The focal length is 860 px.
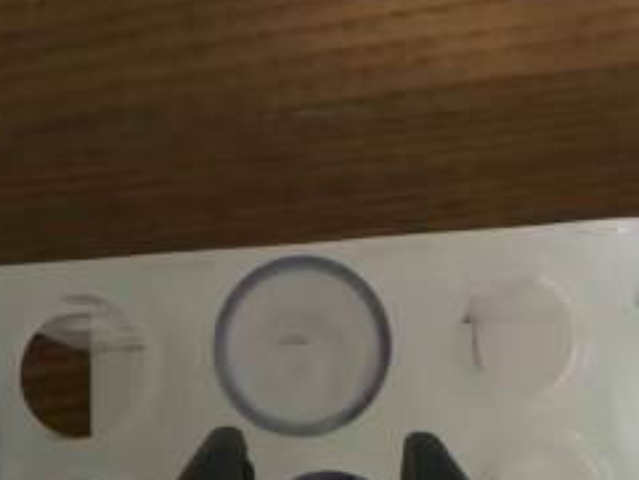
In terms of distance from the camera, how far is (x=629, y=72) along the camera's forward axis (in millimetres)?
231

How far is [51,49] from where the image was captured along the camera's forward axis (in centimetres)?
22.4

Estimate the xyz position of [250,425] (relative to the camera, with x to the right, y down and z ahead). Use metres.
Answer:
(-0.009, 0.024, 0.114)

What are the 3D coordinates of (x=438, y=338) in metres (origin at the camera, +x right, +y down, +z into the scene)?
(0.016, 0.013, 0.119)

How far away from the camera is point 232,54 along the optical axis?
225 mm

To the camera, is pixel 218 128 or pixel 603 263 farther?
pixel 218 128

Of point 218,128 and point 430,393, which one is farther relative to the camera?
point 218,128

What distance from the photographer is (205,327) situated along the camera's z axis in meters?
0.12

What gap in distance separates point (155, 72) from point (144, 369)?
125 millimetres

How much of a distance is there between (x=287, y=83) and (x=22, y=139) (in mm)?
69

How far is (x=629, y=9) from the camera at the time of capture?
235mm

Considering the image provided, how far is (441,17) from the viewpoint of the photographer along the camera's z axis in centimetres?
23.1

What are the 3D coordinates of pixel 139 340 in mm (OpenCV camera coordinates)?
(-24, 13, 118)

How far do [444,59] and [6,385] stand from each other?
0.15 m

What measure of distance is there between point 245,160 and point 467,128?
59 mm

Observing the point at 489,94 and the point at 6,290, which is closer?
the point at 6,290

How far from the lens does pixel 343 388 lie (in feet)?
0.37

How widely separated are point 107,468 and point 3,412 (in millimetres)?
16

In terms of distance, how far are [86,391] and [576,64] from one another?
5.95 inches

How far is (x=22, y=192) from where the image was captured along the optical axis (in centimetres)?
21.5

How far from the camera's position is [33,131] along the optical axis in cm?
21.9
